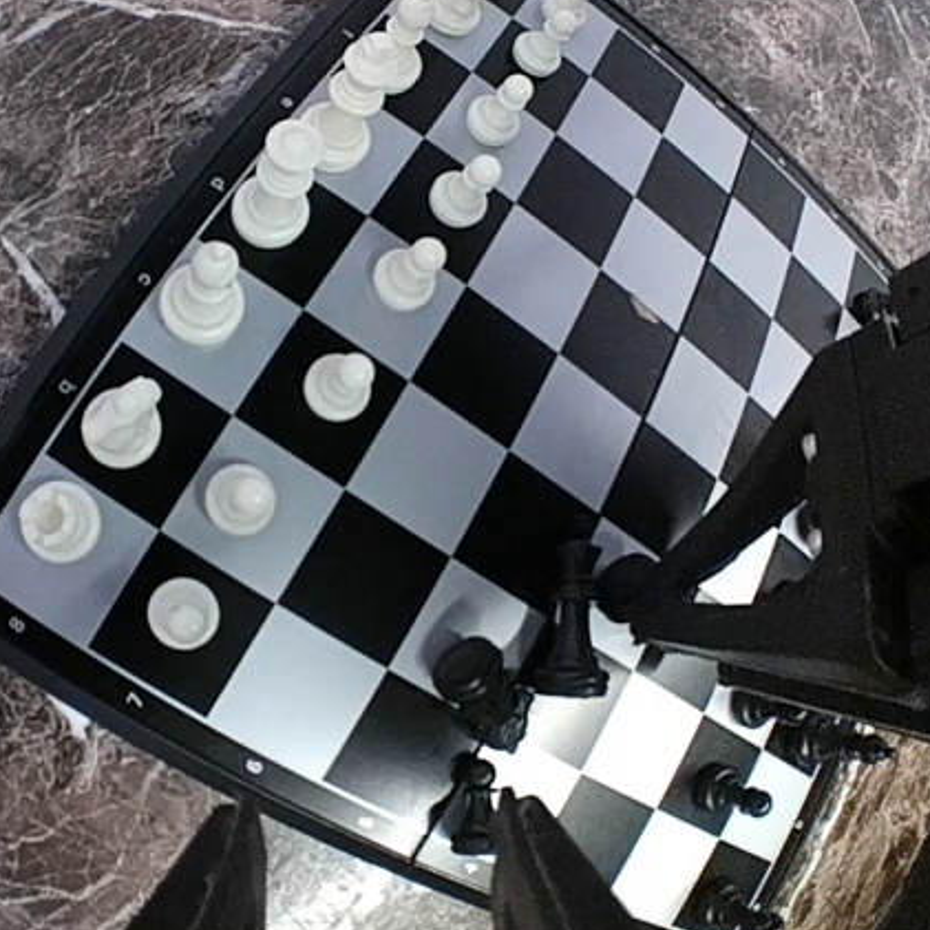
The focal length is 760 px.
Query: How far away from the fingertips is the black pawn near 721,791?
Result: about 6.0 in
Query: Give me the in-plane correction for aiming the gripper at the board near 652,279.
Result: right by 3.3 in, up by 1.6 in
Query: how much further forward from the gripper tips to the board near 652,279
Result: about 6.0 in
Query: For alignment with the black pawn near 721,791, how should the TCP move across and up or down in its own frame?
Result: right by 4.1 in, down by 3.5 in
